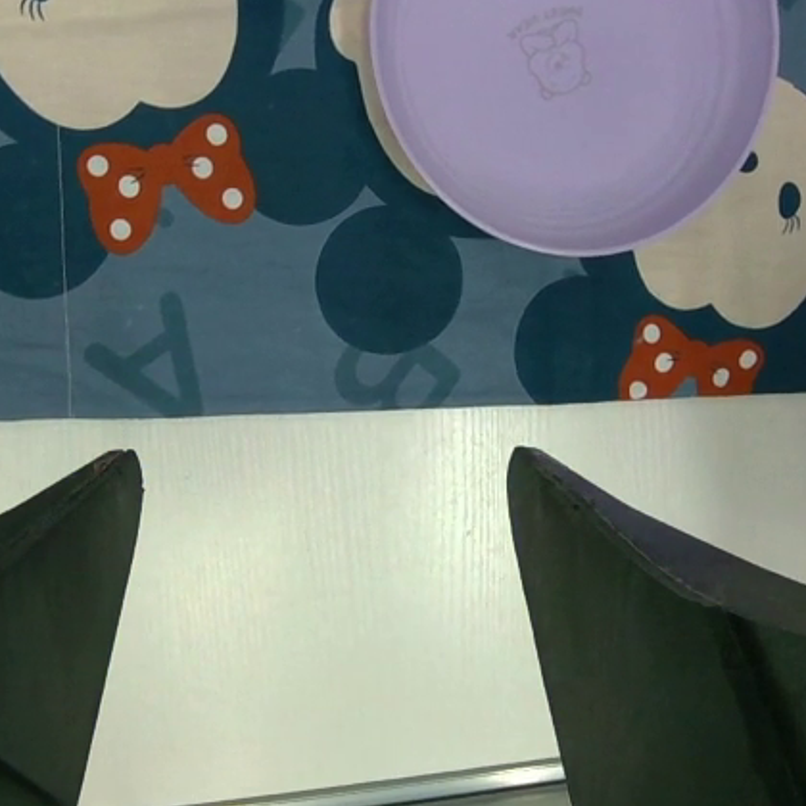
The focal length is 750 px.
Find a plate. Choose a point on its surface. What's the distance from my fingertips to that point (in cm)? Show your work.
Where the fingertips would meet: at (321, 470), depth ≈ 14.9 cm
Plate: at (578, 64), depth ≈ 36.5 cm
Ahead = object depth − fingertip depth = 36.5 − 14.9 = 21.6 cm
Right of the fingertips ≈ 12.7 cm
Down from the fingertips ≈ -17.1 cm
Distance = √(ahead² + right² + down²) = √(21.6² + 12.7² + (-17.1)²) = 30.3 cm
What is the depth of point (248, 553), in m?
0.36
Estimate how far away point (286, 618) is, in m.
0.37
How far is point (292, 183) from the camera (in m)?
0.35
